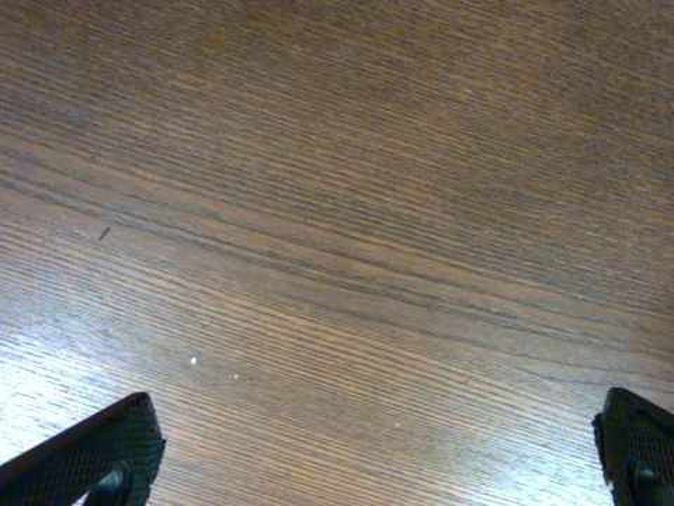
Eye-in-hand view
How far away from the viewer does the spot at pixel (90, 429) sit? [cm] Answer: 8.0
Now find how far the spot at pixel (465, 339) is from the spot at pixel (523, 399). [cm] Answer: 3.4
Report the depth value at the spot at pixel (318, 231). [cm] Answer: 17.3
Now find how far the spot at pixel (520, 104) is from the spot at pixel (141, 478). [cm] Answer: 15.6
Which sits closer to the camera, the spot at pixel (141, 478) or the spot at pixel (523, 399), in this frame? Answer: spot at pixel (141, 478)
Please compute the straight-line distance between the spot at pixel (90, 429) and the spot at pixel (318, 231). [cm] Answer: 10.6
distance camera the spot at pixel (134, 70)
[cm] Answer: 17.2
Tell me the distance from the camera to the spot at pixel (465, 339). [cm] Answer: 17.3
